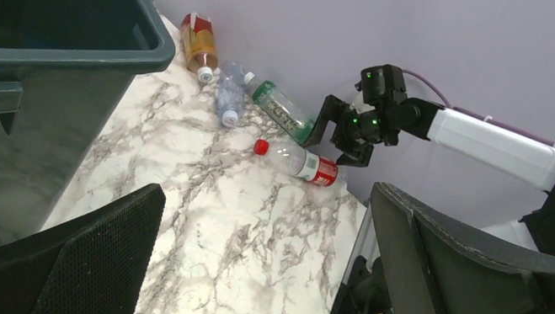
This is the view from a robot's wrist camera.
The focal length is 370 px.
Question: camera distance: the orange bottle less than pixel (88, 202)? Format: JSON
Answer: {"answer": false}

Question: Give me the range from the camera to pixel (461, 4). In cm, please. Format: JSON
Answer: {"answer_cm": 66.1}

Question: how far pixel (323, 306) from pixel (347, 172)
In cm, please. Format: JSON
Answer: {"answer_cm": 37.7}

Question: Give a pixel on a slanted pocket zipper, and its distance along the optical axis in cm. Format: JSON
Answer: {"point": null, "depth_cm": null}

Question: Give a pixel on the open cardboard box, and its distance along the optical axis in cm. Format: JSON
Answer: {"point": null, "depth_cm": null}

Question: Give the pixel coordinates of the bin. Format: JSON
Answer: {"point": [50, 56]}

